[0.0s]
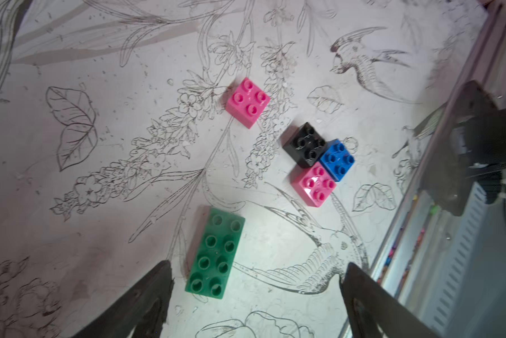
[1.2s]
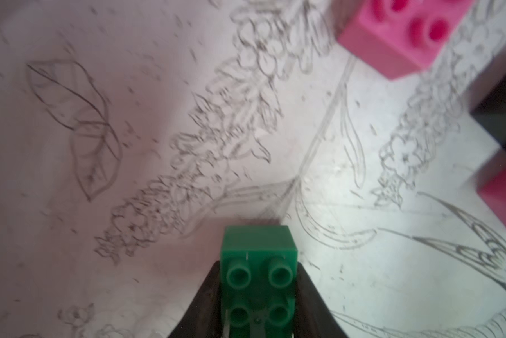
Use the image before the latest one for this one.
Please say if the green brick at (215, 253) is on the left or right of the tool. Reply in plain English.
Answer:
Left, as far as I can tell.
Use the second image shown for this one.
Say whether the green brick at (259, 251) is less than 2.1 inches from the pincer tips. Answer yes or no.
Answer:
yes
